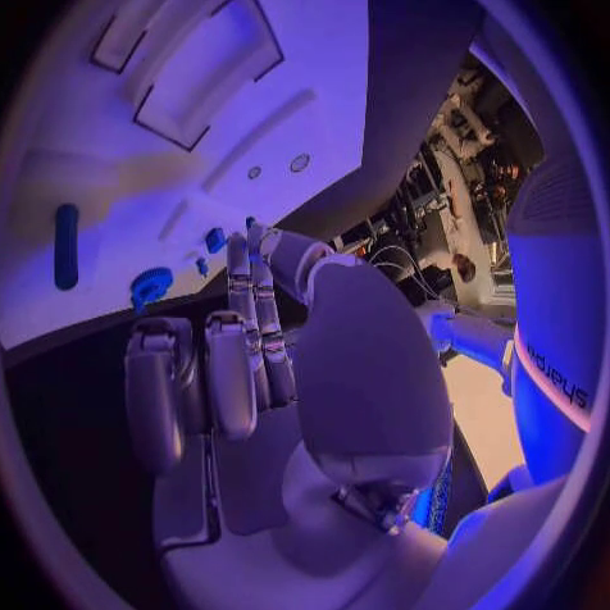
Prompt: How far away does pixel (451, 323) sit from the point where this was shot?
a. 39 millimeters
b. 84 millimeters
c. 384 millimeters
d. 179 millimeters
Response: c

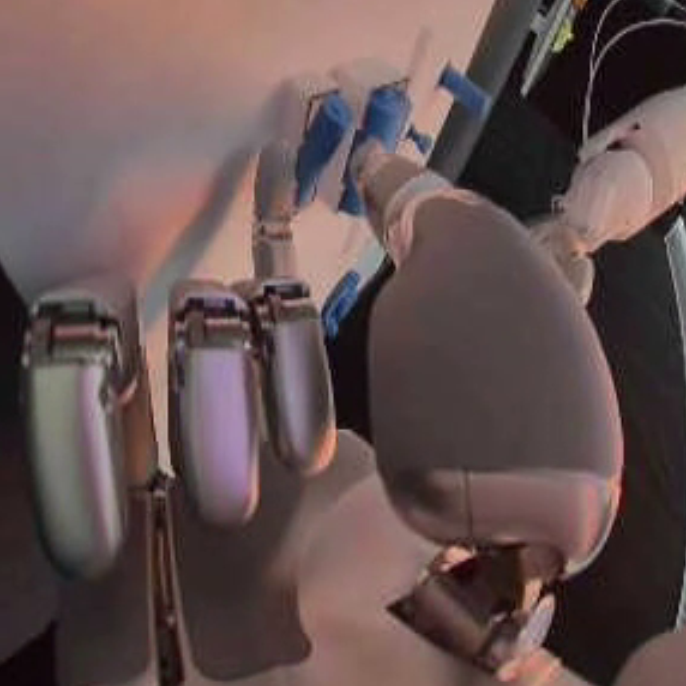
Prompt: How far away does pixel (485, 8) sit from the point where this was shot?
a. 341 millimeters
b. 213 millimeters
Response: b

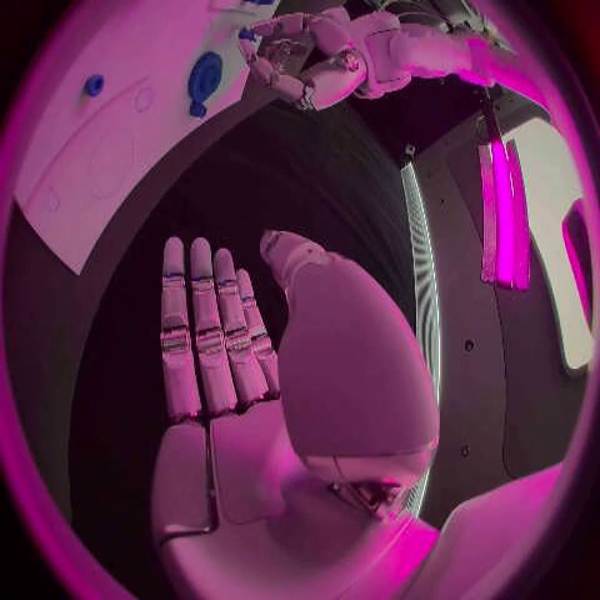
Prompt: How far away does pixel (431, 205) sit from the point where this was shot?
a. 1780 millimeters
b. 4704 millimeters
c. 2893 millimeters
Response: a

